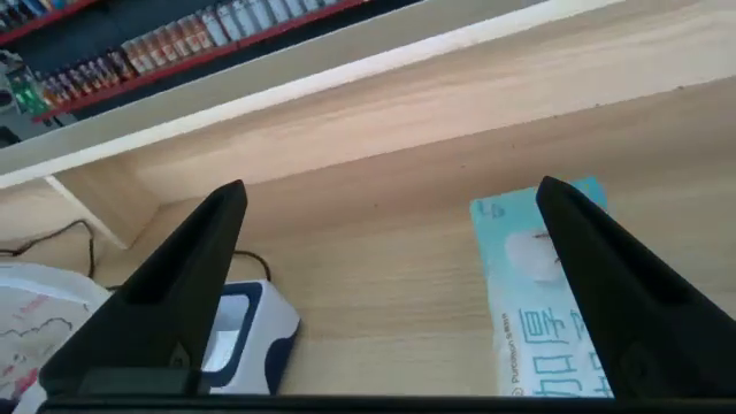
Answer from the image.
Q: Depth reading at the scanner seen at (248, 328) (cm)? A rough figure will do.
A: 31 centimeters
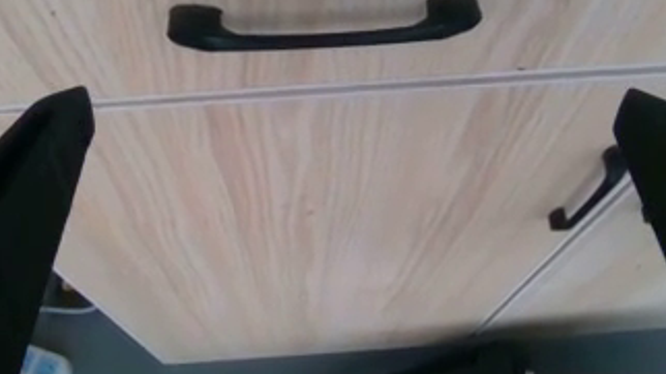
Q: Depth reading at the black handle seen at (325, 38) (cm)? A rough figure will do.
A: 28 centimeters
